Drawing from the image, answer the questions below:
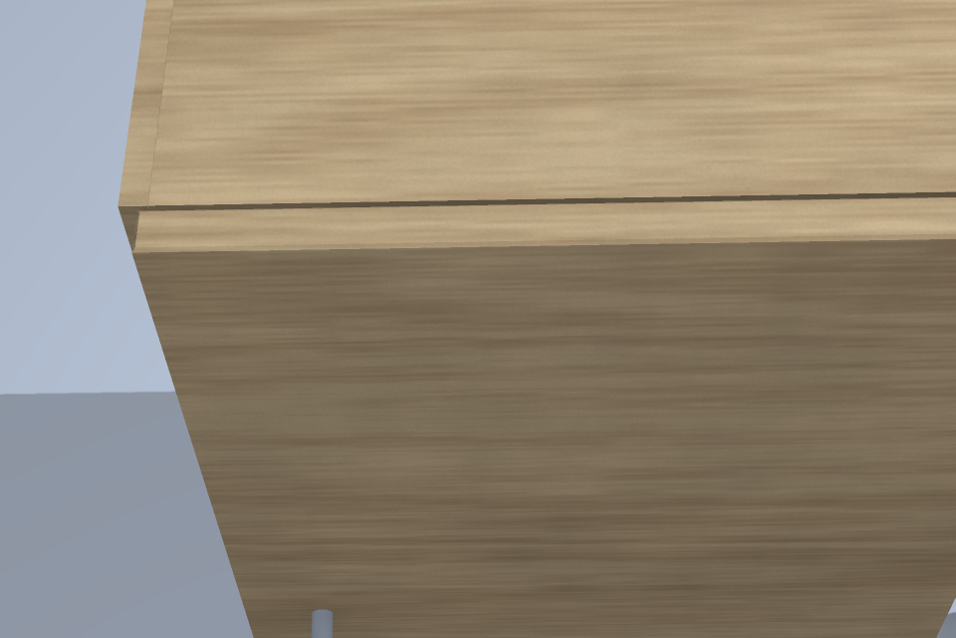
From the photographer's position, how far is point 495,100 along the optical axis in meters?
0.49

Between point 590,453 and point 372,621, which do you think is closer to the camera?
point 590,453

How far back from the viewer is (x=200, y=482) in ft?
3.52

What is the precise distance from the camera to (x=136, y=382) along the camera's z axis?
1.12 metres

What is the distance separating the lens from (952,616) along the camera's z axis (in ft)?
3.33

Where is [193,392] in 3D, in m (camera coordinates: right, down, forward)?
(-0.086, 0.022, 0.528)

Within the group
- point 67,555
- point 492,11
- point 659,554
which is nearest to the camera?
point 492,11

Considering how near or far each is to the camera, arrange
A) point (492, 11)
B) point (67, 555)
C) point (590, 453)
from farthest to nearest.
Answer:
point (67, 555)
point (590, 453)
point (492, 11)

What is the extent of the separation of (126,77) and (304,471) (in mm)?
752

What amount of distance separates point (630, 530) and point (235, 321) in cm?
17.9

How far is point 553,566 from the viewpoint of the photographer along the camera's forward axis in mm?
629

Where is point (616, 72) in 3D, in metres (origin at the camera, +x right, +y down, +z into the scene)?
(0.040, -0.070, 0.499)

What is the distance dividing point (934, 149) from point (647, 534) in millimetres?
188

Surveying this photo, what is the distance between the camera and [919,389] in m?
0.53

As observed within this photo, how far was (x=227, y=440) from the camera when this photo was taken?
0.55 meters

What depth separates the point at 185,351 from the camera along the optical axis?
50.9 cm

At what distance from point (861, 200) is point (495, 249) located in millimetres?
100

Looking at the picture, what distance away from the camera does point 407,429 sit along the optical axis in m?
0.55

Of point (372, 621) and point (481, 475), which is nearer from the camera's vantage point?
point (481, 475)

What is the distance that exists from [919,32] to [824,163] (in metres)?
0.06

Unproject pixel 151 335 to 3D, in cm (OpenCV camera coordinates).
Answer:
(-21.2, 1.1, 113.5)

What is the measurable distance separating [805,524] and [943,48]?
18.1 cm
